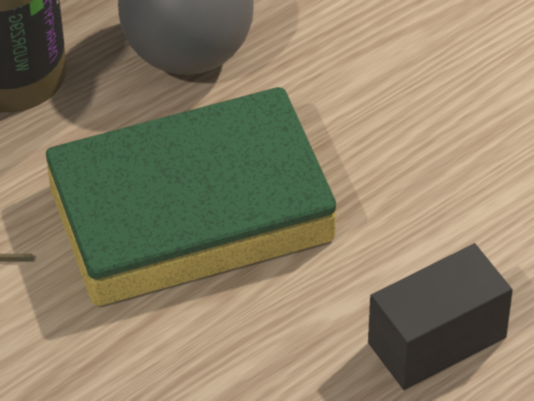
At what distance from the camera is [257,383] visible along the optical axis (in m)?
0.900

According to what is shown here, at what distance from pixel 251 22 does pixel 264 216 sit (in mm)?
101

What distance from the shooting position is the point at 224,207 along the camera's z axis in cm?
92.1

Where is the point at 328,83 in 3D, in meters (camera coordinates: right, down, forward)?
(0.026, -0.049, 0.992)

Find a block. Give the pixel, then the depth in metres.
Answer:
[439, 316], 0.879 metres

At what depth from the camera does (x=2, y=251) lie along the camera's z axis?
93.9 cm

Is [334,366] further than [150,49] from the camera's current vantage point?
No

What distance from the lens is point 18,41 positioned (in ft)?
3.118

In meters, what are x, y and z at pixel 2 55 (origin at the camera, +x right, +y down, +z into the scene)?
(-0.107, -0.059, 0.955)

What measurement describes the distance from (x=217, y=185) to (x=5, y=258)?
0.090m

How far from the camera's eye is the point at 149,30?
959 mm

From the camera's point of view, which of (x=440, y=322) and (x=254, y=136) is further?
(x=254, y=136)

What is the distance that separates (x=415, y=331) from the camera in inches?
34.43

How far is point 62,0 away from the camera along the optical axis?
40.25 inches

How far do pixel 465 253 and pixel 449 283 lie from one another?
0.016 m

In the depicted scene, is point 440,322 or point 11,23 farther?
point 11,23

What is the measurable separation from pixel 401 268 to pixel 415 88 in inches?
3.70

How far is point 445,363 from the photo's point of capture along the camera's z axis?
2.952 feet
